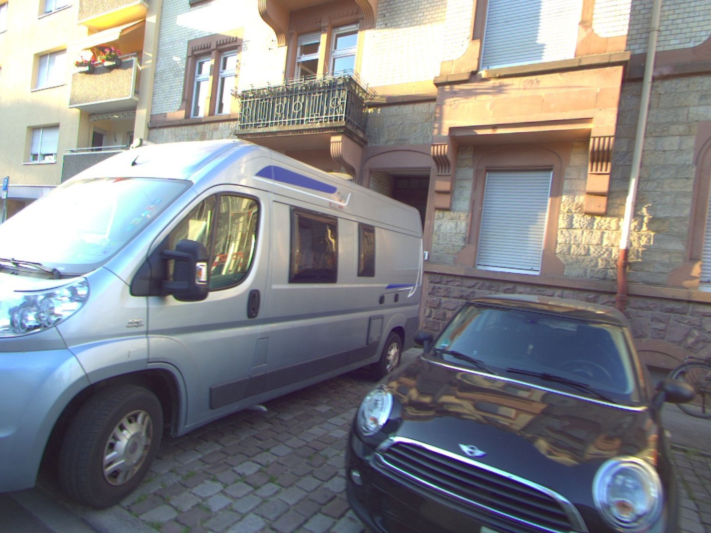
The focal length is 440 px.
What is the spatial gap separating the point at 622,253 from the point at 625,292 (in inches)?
23.9

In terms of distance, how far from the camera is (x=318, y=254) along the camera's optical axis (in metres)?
4.67

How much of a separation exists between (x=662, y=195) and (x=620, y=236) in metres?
0.81

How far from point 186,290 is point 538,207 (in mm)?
7105

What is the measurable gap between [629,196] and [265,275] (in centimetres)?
652

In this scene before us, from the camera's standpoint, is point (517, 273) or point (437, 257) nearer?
point (517, 273)

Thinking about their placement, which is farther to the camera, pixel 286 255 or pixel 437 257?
pixel 437 257

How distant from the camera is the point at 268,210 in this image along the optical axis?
3480mm

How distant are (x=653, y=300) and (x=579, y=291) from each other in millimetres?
992

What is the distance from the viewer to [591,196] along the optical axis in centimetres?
750

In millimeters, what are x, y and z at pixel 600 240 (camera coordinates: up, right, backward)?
(402, 4007, -7464)

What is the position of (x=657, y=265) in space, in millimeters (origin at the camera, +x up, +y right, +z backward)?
(13, 4676, -7101)

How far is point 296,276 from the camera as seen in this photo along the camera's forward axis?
12.5 feet

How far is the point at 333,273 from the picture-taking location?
4416 millimetres

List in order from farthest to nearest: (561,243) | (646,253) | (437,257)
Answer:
(437,257) → (561,243) → (646,253)

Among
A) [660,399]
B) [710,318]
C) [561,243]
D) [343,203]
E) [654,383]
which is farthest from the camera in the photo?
[561,243]

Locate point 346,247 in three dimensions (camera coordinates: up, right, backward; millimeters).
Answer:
(194, -104, -4651)

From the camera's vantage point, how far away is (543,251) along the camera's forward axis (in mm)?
8022

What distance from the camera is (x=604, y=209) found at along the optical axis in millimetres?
7408

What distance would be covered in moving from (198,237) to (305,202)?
3.26 ft

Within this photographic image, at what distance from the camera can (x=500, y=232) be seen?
8.39 metres

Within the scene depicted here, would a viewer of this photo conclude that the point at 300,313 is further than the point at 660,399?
Yes

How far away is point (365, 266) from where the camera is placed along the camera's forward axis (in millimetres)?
5001
